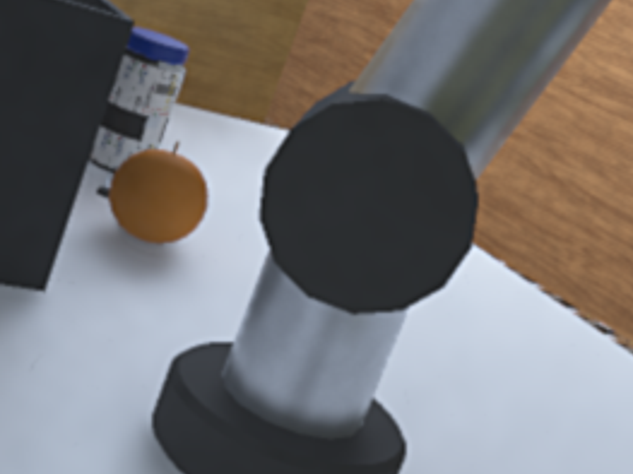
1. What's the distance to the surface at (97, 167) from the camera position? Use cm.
Somewhere near 97.8 cm.
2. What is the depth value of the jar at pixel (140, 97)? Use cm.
Looks like 95.3 cm.
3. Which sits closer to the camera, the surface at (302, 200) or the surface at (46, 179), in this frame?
the surface at (302, 200)
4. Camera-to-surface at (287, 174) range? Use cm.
About 49.7 cm.
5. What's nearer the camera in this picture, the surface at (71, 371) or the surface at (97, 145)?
The surface at (71, 371) is closer to the camera.
